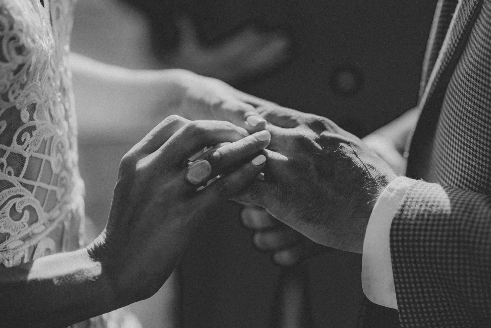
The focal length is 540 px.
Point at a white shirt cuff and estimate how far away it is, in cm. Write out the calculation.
Pixel: (382, 245)
Edge pixels: (374, 302), (393, 179)
Apparent size = sqrt((393 - 374)^2 + (302 - 179)^2) = 124 px
True size ≈ 9.0 cm
Depth = focal length * true size / apparent size = 540 * 9.0 / 124 = 39.2 cm
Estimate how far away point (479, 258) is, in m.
0.346
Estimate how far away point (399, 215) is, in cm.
37.9
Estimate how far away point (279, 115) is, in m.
0.473
